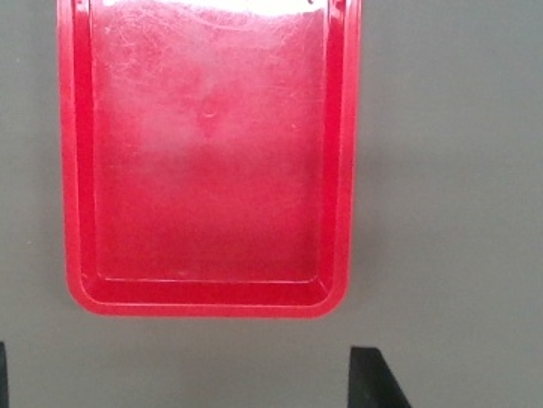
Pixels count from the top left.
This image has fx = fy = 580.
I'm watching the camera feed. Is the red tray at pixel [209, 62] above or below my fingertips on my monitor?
above
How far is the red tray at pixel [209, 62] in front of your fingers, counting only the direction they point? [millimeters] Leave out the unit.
390
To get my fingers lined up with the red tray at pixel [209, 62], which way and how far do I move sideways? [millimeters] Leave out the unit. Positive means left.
-3
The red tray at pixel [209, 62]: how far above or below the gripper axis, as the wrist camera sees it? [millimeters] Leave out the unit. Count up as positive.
93
